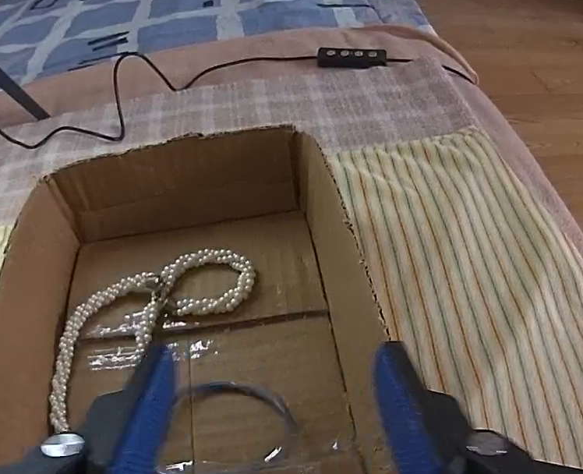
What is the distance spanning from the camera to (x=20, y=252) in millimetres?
231

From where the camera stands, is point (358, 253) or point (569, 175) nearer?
point (358, 253)

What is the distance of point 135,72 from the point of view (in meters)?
0.48

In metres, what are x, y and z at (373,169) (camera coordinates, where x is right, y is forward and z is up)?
(0.058, 0.334, 0.047)

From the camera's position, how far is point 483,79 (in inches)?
41.37

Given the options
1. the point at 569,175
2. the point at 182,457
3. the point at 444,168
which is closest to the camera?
the point at 182,457

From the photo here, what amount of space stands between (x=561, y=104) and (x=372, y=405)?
1054mm

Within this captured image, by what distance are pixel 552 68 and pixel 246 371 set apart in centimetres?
122.5

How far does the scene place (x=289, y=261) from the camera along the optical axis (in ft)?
0.91

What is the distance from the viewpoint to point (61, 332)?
253 mm

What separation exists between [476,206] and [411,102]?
137 millimetres

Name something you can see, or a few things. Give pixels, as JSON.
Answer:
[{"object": "pearl necklace", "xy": [160, 302]}, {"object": "blue bangle", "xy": [234, 436]}, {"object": "open cardboard box", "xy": [348, 217]}]

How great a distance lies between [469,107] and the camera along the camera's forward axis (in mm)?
383

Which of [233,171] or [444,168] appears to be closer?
[233,171]

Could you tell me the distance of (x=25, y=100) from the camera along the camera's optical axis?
42.0 cm

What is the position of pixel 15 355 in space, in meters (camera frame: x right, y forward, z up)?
(-0.136, 0.205, -0.059)

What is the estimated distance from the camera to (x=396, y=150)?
347 millimetres

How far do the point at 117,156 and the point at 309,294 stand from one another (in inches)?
5.45
